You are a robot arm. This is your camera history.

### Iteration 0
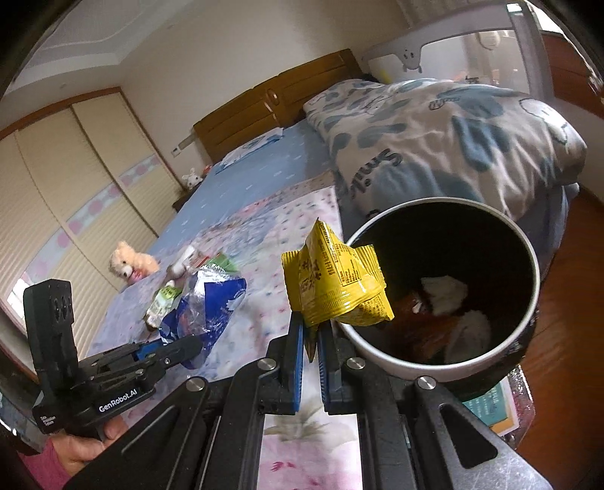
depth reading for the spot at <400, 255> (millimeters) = 282

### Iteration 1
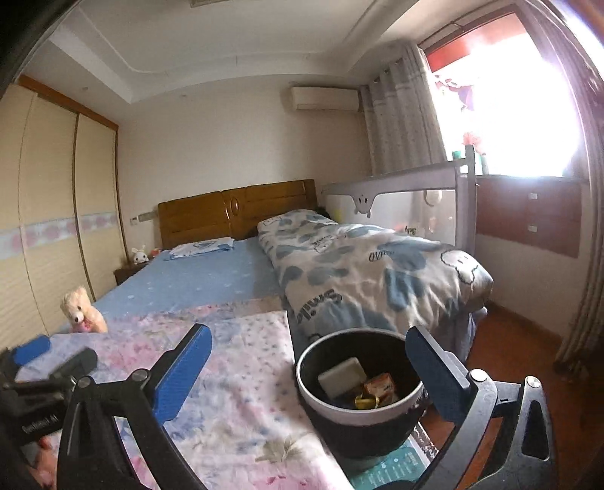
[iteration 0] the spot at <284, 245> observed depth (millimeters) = 351

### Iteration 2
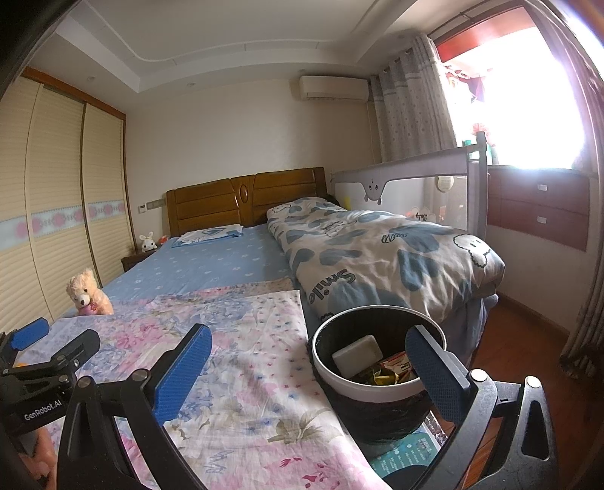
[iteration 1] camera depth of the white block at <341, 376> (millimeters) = 371
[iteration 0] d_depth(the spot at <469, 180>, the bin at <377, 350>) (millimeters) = 120
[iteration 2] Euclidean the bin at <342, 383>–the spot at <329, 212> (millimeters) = 1607
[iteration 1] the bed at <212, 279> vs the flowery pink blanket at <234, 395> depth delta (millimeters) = 905
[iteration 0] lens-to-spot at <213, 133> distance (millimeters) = 2042
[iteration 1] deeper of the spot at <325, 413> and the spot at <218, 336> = spot at <218, 336>
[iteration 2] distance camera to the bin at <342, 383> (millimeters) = 247
